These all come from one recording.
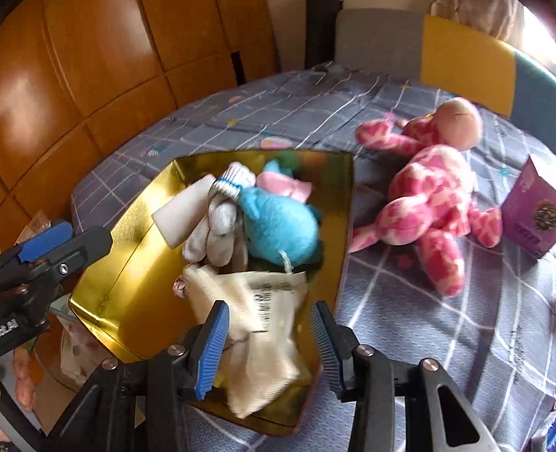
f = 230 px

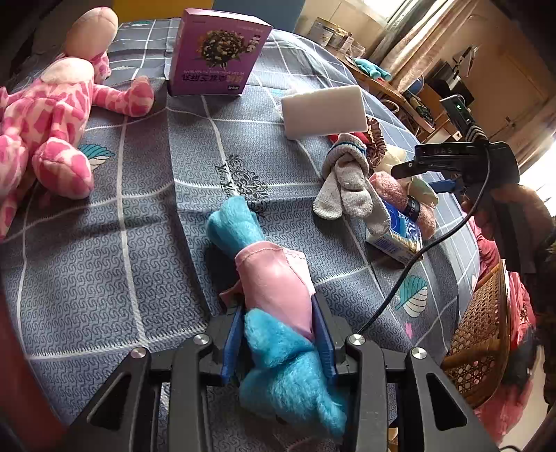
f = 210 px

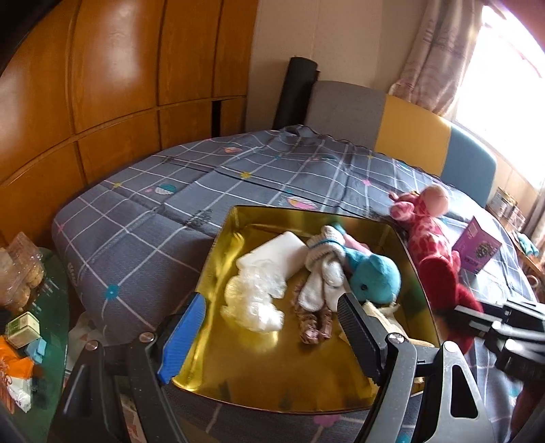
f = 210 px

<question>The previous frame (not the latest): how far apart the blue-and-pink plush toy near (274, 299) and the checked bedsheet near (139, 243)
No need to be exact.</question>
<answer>Estimated: 97 millimetres.</answer>
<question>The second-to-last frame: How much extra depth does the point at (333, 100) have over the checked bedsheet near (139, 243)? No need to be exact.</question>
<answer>It's 70 millimetres farther away.</answer>
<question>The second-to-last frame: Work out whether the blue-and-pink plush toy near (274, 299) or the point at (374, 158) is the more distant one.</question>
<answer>It would be the point at (374, 158).</answer>
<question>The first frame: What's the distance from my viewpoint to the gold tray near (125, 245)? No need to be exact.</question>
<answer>Around 265 millimetres.</answer>
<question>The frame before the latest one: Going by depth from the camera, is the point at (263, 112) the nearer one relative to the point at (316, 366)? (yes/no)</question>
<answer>No</answer>
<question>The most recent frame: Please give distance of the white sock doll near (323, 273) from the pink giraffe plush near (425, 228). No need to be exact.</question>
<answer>~225 millimetres</answer>
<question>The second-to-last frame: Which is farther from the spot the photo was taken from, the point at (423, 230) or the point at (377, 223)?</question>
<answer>The point at (423, 230) is further.</answer>
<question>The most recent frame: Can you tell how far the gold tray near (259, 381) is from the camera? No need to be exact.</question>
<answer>The camera is 180 millimetres from the gold tray near (259, 381).</answer>
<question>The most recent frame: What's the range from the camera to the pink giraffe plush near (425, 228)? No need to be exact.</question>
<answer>Its depth is about 299 millimetres.</answer>
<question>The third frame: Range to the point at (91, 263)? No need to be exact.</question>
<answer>It's 259 millimetres away.</answer>
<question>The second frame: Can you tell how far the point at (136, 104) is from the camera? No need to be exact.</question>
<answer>That's 145 millimetres.</answer>
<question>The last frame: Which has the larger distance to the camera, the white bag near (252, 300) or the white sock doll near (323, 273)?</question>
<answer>the white sock doll</answer>
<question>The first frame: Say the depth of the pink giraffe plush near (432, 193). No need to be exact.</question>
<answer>It's roughly 173 millimetres from the lens.</answer>
